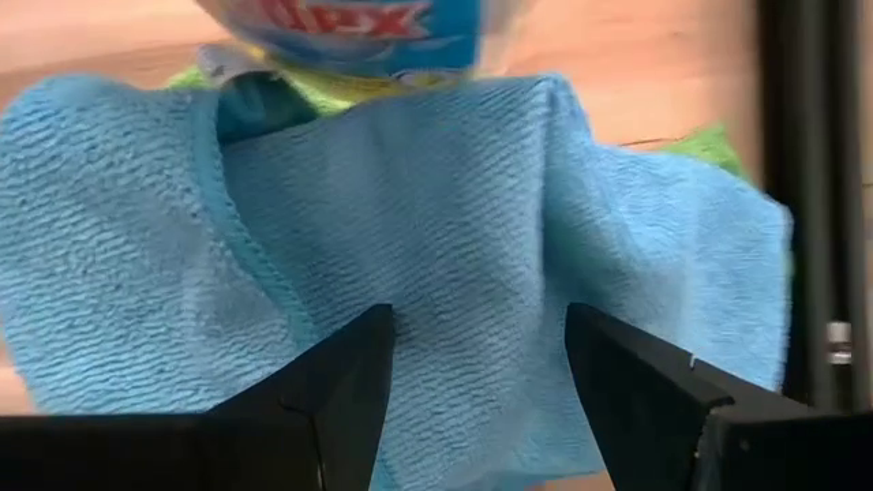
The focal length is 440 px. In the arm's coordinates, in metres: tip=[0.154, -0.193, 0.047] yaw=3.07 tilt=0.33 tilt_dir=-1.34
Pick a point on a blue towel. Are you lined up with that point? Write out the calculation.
Blue towel: pixel (450, 232)
Going straight down, the gripper lands at: (488, 320)
Error right in the picture ≈ -0.008 m
Error up in the picture ≈ 0.023 m
Picture right, in the arm's axes = (cos(yaw), sin(yaw)) = (cos(3.07), sin(3.07)) = (-0.997, 0.072)
Picture up, in the arm's axes = (-sin(yaw), cos(yaw)) = (-0.072, -0.997)
Move = error right × picture right + error up × picture up = -0.008 × (-0.997, 0.072) + 0.023 × (-0.072, -0.997) = (0.006, -0.024) m
Goal = tip + move = (0.154, -0.193) + (0.006, -0.024) = (0.160, -0.217) m
Distance to move = √(0.006² + (-0.024)²) = 0.025 m
Lined up (within 0.02 m)? 0.025 ≥ 0.02, so no
